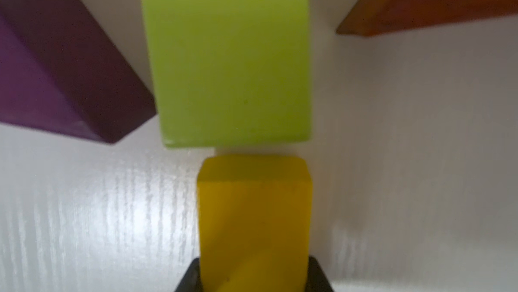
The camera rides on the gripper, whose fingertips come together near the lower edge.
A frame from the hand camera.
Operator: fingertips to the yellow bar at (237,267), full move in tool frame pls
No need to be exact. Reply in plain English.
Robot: Looks like 0 centimetres left, 2 centimetres up and 1 centimetre back.
